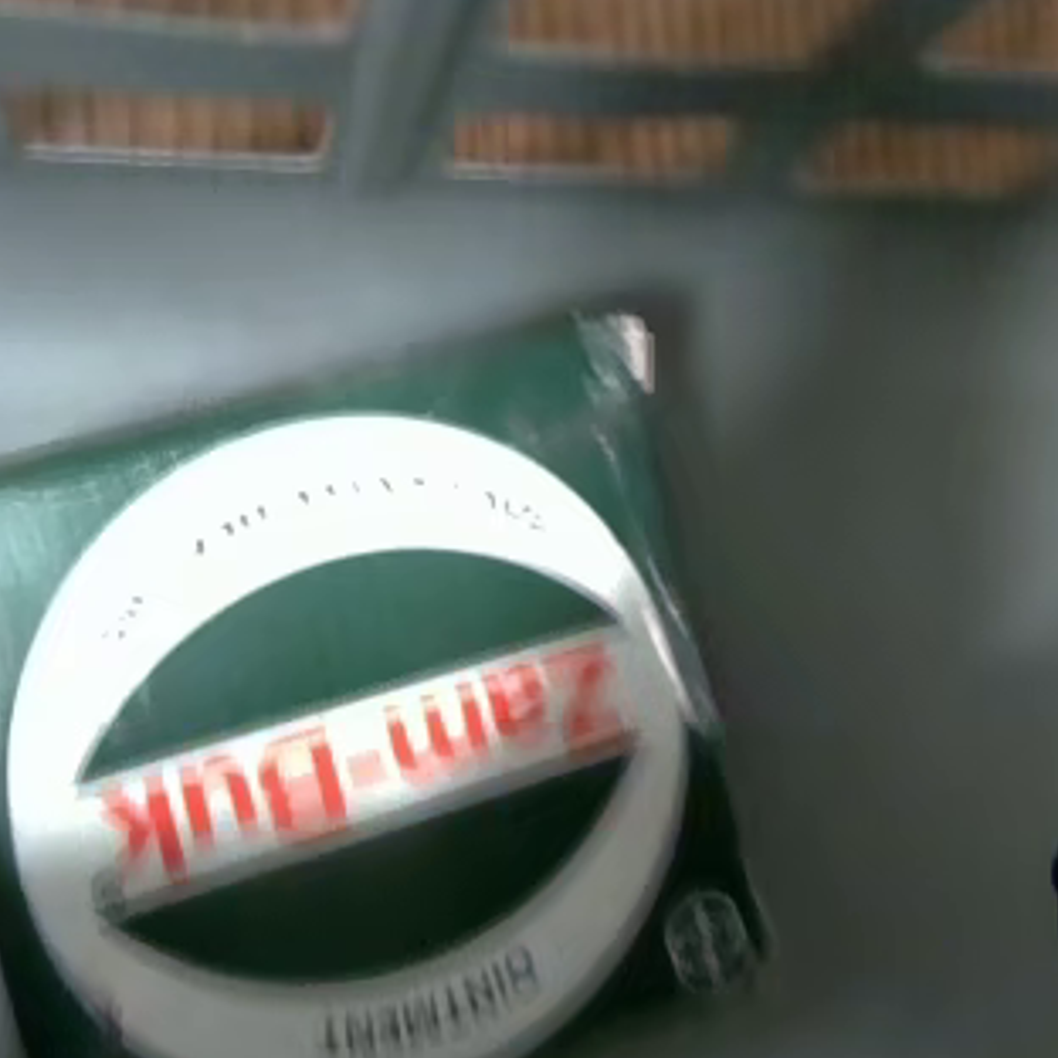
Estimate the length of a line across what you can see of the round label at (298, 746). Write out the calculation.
Physical size ≈ 5.6 cm
Endpoints: (8, 746), (683, 746)
Apparent size = 683 − 8 = 675 px
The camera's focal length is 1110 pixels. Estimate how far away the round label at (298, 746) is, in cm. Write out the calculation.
Depth = focal length × physical size ÷ apparent size = 1110 × 5.6 ÷ 675 = 9.2 cm
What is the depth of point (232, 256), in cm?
11.0
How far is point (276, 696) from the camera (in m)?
0.09
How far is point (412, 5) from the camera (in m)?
0.08
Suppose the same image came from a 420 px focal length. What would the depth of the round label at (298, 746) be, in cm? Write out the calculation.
Depth = focal length × physical size ÷ apparent size = 420 × 5.6 ÷ 675 = 3.5 cm
